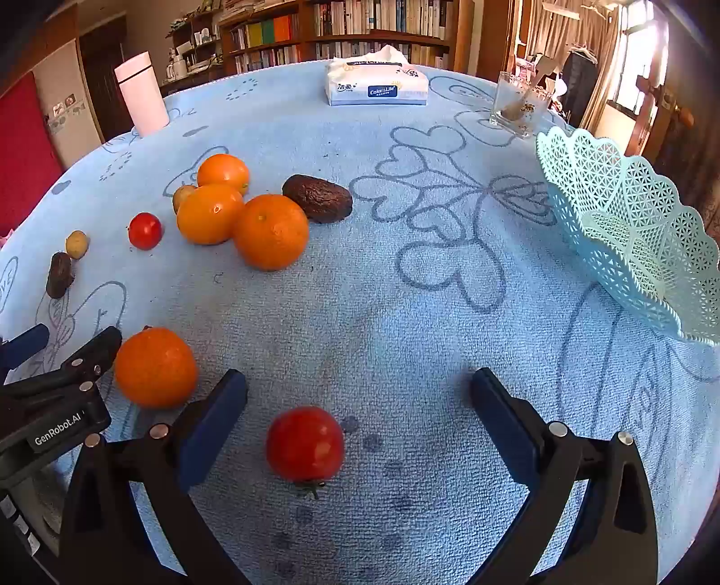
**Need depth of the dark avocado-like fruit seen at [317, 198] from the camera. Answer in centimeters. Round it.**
Approximately 14 centimeters

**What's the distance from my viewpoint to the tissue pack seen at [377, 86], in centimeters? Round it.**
Approximately 26 centimeters

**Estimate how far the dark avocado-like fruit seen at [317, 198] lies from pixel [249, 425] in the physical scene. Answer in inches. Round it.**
Approximately 4 inches

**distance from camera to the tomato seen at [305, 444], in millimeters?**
Approximately 76 millimeters

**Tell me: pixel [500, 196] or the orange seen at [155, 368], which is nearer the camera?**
The orange seen at [155, 368]

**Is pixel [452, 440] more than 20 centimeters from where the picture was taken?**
No

